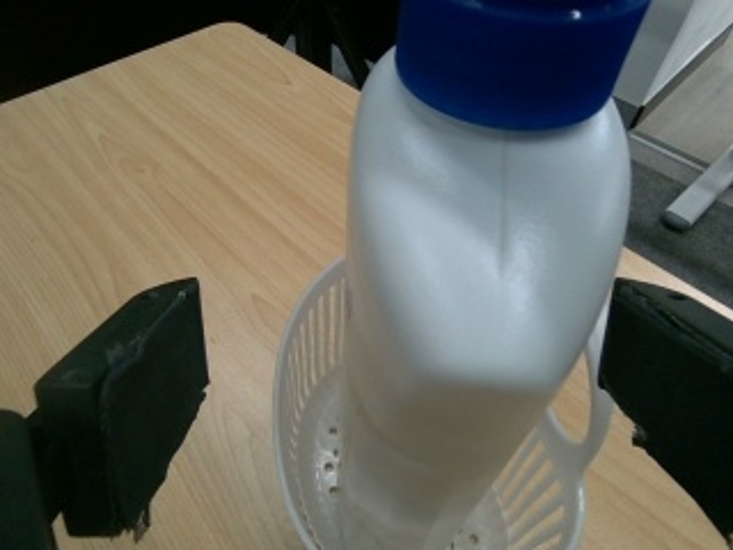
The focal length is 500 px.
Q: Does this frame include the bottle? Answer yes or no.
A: Yes.
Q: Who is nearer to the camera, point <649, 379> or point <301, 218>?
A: Point <649, 379>.
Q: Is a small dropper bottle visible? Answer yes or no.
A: No.
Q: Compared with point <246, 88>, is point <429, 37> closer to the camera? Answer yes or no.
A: Yes.
